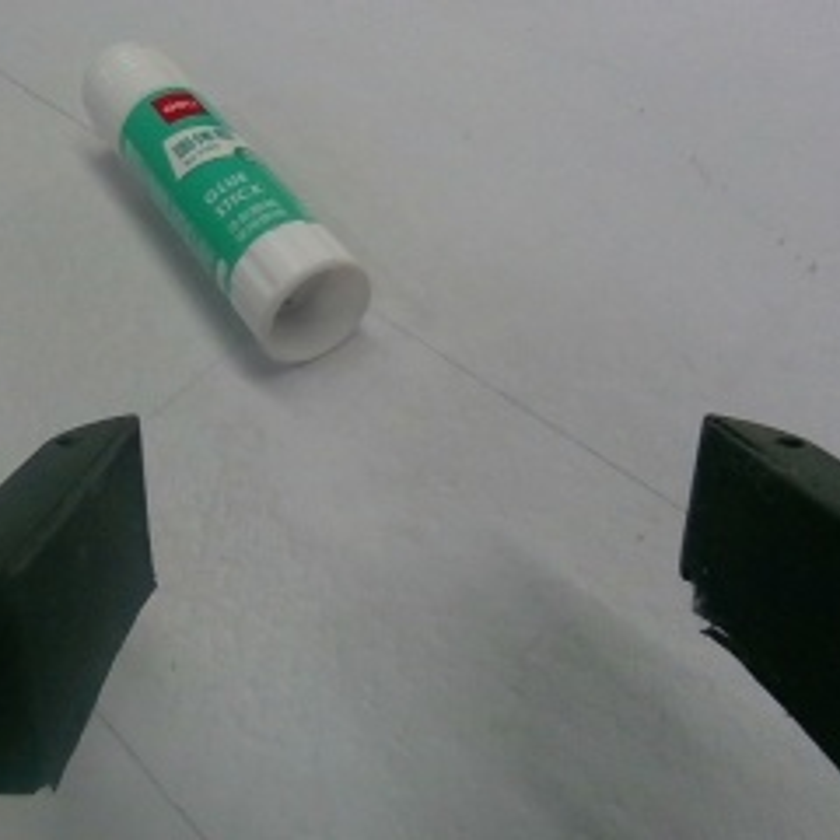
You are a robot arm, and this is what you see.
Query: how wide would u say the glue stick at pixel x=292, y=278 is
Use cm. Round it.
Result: 2 cm
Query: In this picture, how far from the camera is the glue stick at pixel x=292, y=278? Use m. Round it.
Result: 0.14 m
